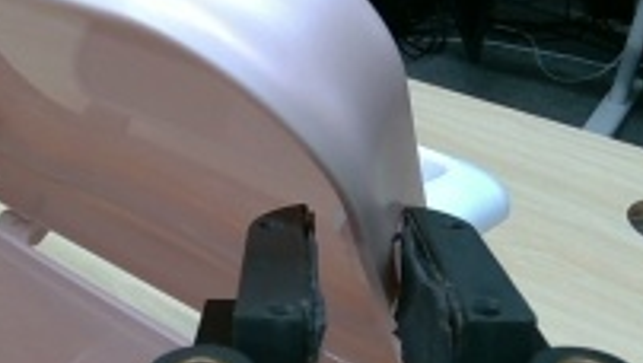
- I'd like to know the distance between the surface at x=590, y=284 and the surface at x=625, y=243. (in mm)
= 52
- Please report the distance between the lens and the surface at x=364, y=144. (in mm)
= 92
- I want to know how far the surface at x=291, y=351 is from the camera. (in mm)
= 75
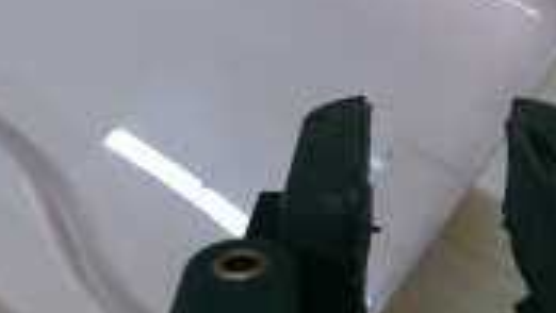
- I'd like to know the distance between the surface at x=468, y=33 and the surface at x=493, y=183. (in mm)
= 83
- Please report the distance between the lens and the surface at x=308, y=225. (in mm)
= 74
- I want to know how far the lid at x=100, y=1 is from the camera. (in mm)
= 203
